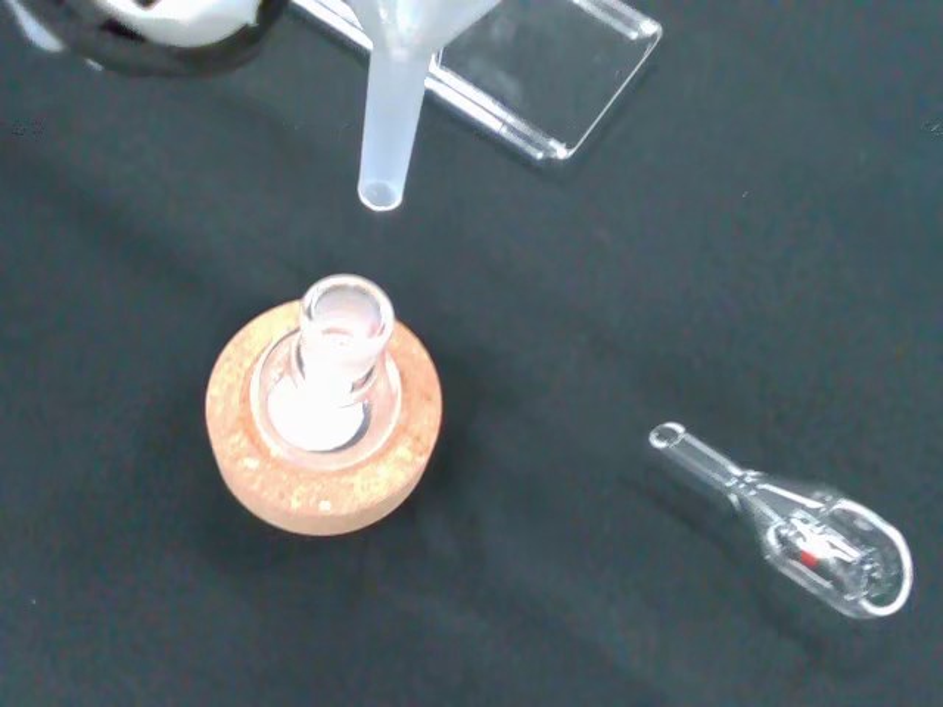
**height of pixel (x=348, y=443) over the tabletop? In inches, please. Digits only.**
1.1

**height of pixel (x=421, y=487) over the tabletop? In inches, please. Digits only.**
0.0

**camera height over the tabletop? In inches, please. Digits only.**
12.6

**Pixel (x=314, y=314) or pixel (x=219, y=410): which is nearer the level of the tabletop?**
pixel (x=219, y=410)

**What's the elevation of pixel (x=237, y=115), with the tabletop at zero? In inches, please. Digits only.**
0.0

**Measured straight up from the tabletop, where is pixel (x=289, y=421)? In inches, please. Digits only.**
1.2

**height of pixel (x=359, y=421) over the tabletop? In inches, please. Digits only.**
1.2

